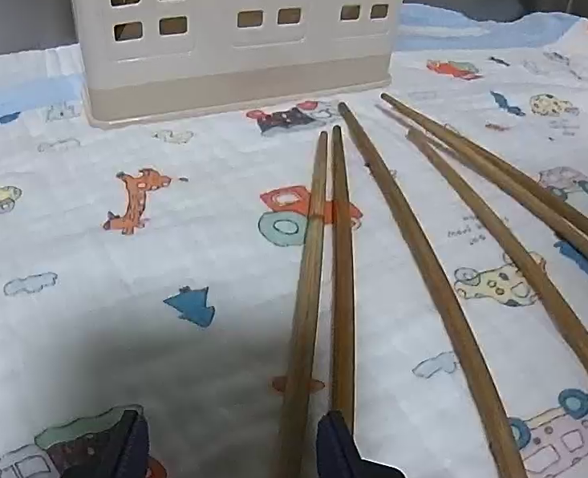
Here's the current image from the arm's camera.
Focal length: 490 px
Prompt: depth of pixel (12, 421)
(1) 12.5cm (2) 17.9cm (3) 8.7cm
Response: 1

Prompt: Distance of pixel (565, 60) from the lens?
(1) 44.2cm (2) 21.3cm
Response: 1

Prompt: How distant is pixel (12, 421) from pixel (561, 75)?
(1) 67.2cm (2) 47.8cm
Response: 2

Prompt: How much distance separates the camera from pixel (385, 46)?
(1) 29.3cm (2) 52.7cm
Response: 1

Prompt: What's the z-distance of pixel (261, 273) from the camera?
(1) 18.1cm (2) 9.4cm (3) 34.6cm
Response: 1

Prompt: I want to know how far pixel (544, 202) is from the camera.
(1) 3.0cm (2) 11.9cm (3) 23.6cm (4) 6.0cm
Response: 3

